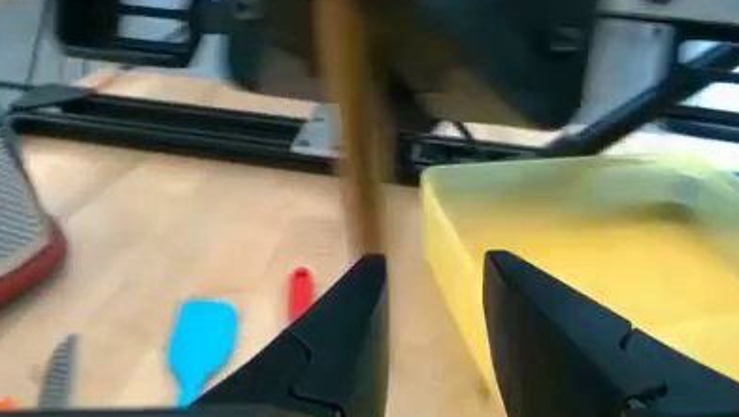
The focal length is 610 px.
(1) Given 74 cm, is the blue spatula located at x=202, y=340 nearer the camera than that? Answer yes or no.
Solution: yes
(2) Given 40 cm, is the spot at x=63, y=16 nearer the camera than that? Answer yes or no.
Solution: yes
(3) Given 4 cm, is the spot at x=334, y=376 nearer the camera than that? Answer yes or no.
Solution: no
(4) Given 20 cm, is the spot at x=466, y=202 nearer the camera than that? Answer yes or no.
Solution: no
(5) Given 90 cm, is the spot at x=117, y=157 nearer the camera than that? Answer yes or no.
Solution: yes
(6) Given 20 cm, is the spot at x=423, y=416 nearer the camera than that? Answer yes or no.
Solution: no
